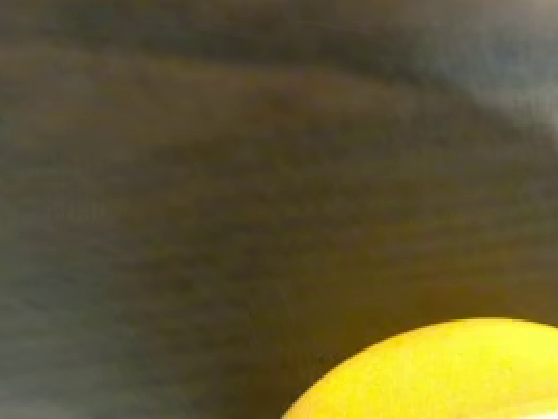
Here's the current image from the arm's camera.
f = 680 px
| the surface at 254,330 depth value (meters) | 0.096 |
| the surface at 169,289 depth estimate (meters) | 0.094 |
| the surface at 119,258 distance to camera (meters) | 0.093 |
